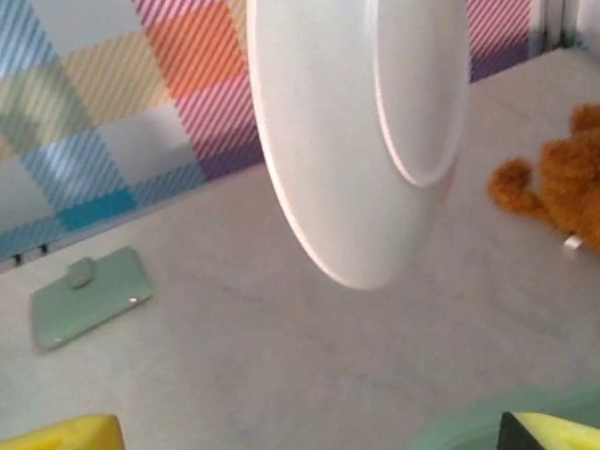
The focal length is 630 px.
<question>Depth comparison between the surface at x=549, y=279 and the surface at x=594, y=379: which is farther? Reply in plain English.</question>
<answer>Between the surface at x=594, y=379 and the surface at x=549, y=279, the one that lies farther from the camera is the surface at x=549, y=279.</answer>
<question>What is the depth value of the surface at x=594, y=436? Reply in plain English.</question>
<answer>The range from the camera to the surface at x=594, y=436 is 3.2 inches.</answer>
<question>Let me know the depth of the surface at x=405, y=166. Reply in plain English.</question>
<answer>The surface at x=405, y=166 sits 8.5 inches from the camera.</answer>
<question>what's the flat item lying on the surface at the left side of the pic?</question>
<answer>A pale green wallet with a snap tab</answer>
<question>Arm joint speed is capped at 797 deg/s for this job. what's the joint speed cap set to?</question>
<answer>797 deg/s</answer>
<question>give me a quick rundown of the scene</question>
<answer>Two white plates or shallow dishes are up close at the top centre, above a greyish surface. A pale green wallet lies on the left, a fuzzy orange-brown toy is on the right, and part of a green rounded item shows at the bottom right. Colourful checked fabric hangs behind, and yellow gripper tips poke in at the bottom corners.</answer>
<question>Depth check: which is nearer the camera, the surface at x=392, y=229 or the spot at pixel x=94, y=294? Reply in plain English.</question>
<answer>Depth-wise, of the surface at x=392, y=229 and the spot at pixel x=94, y=294, the nearer is the surface at x=392, y=229.</answer>
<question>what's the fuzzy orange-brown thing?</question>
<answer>Looks like a plush toy</answer>
